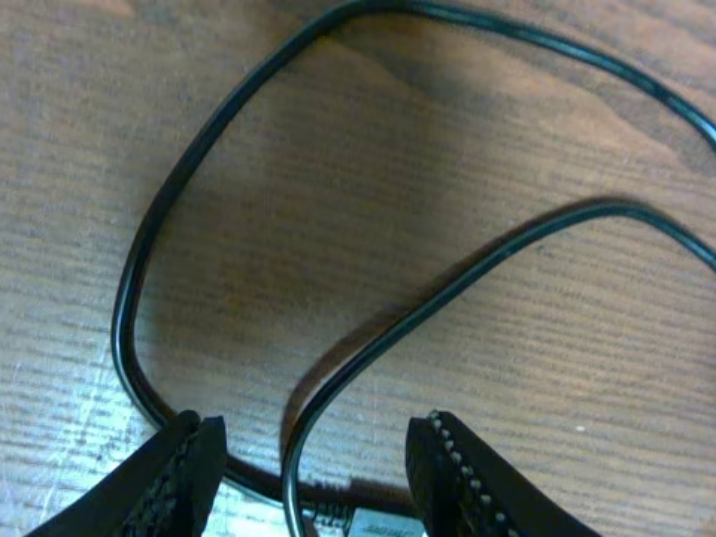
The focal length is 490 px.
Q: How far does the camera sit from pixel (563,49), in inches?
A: I'd estimate 5.6 in.
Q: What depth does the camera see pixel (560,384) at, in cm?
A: Pixel (560,384) sits about 14.8 cm away.
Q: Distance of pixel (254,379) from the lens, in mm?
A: Maybe 128 mm.
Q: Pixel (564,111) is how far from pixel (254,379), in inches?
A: Close to 4.6 in.
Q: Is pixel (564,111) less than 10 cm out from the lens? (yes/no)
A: no
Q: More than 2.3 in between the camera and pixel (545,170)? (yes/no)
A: yes
